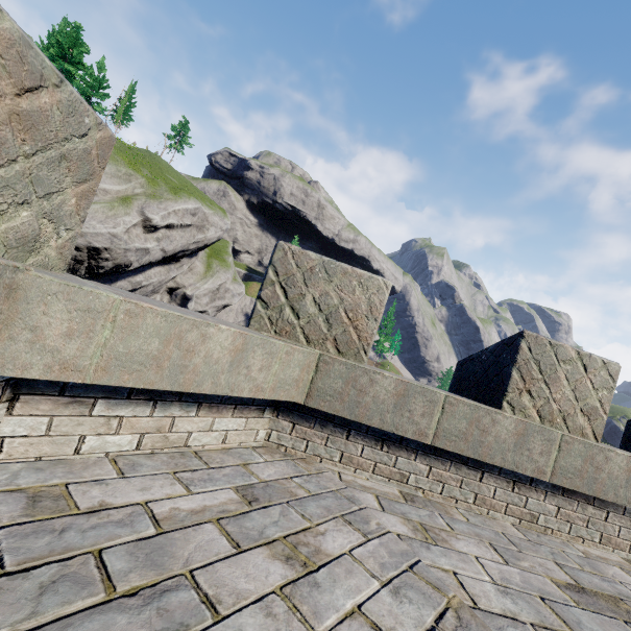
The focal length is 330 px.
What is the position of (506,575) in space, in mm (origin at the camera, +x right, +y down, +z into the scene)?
(1356, 1843, 2321)

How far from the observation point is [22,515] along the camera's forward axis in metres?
1.52

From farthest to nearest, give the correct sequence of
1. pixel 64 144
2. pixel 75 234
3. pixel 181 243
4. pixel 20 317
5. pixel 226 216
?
1. pixel 226 216
2. pixel 181 243
3. pixel 75 234
4. pixel 64 144
5. pixel 20 317

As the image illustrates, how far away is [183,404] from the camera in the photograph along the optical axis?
254cm

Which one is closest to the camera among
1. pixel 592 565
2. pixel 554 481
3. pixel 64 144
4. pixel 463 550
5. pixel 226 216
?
pixel 64 144

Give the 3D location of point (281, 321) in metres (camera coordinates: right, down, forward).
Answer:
(-0.36, 0.07, 3.57)

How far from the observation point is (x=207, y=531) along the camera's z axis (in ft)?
5.87

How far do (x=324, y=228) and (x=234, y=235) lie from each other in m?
20.5

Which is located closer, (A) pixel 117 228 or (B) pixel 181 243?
(A) pixel 117 228

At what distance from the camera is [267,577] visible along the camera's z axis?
1604mm

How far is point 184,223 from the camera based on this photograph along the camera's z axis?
3664 centimetres

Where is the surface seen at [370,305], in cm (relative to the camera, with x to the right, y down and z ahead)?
(61, -12, 367)

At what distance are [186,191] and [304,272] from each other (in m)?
39.6

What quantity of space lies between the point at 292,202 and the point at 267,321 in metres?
74.2

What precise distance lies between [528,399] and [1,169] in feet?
15.7

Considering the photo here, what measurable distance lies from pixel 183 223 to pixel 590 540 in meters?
39.2

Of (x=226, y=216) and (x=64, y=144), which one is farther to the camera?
(x=226, y=216)

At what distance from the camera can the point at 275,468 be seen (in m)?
2.85

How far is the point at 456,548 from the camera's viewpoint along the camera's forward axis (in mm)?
2456

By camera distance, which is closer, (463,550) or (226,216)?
(463,550)

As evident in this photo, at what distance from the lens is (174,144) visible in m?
62.6

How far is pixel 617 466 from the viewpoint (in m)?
3.48

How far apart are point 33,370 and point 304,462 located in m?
2.30
